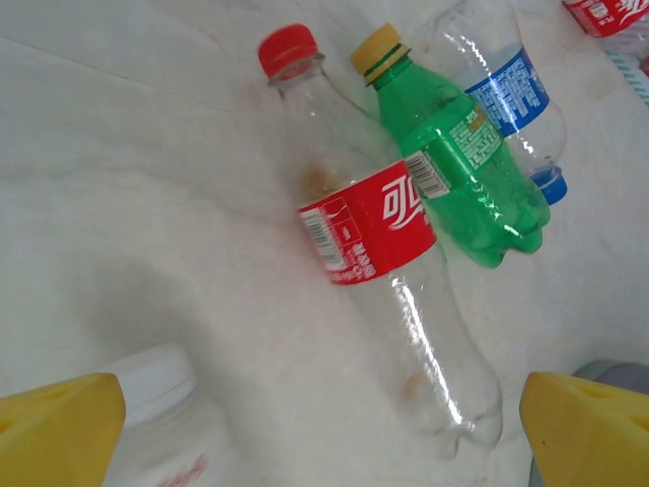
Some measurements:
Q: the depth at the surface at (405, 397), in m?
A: Around 0.256 meters
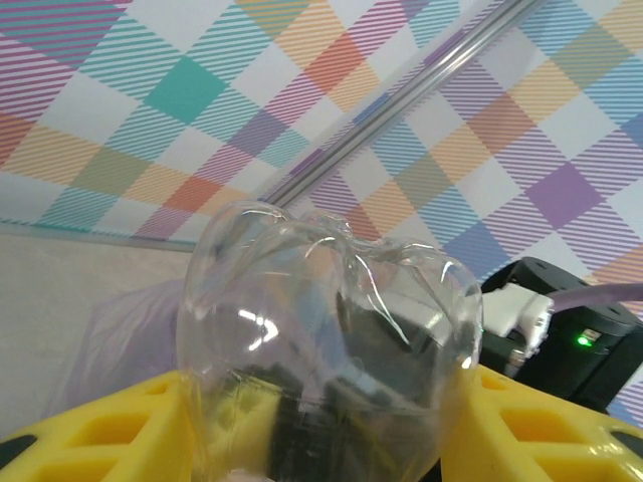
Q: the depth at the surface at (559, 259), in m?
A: Around 0.681 meters
